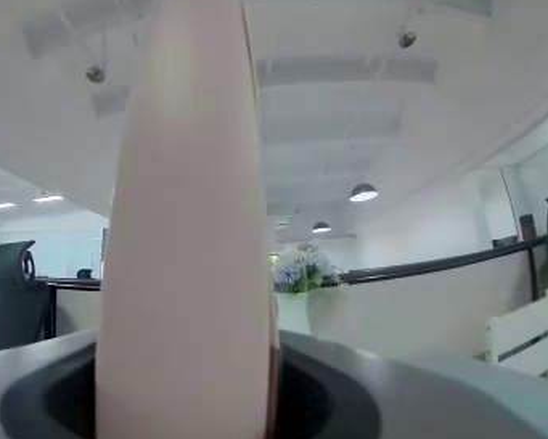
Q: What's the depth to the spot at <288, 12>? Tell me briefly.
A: The spot at <288, 12> has a depth from the camera of 224.0 centimetres.
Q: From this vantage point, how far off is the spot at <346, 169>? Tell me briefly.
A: Looking through the camera, the spot at <346, 169> is about 551.0 centimetres away.
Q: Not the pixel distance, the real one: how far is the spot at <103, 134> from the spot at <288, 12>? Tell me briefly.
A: Measured point to point, the spot at <103, 134> and the spot at <288, 12> are 340.9 centimetres apart.
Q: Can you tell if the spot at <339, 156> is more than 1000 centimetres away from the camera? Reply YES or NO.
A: NO
